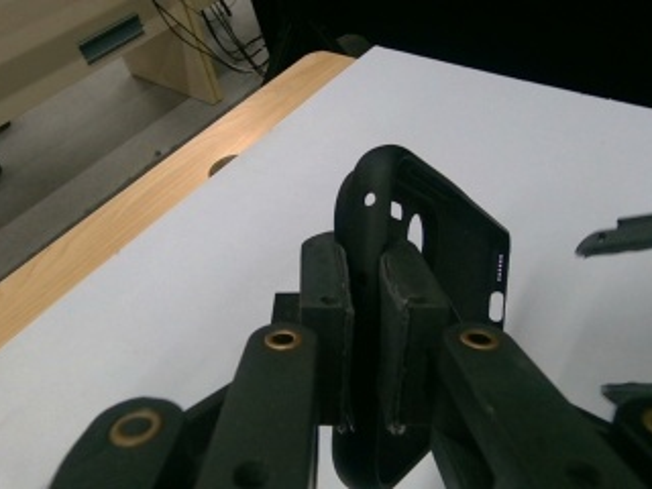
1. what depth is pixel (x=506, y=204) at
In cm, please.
The camera is 36.4 cm from pixel (x=506, y=204).
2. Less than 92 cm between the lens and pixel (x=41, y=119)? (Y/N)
N
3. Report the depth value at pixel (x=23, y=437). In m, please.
Maybe 0.286 m.
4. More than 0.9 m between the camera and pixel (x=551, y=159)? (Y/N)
N
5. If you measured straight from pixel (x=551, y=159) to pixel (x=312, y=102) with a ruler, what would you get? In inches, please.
Approximately 9.8 in.
